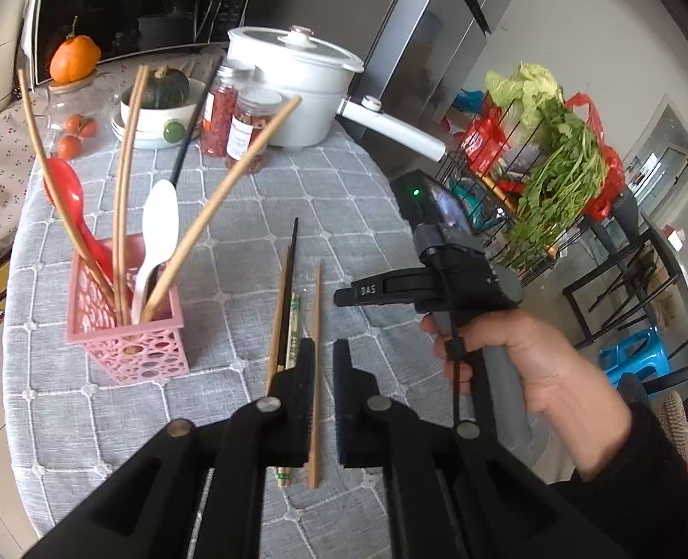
Q1. The spot at (501, 378) is less than 26 cm from camera, true? (Y/N)
A1. Y

Q2. Taking depth into account, what's the distance between the spot at (362, 76) and the spot at (248, 326)? Measure in cm.
A2. 60.6

Q3. What's nearer the camera in this picture, the spot at (301, 76) or the spot at (362, 76)?
A3. spot at (301, 76)

Q4. From where this photo was taken, how far away is the spot at (248, 326)? Measure in cm.
A4. 25.9

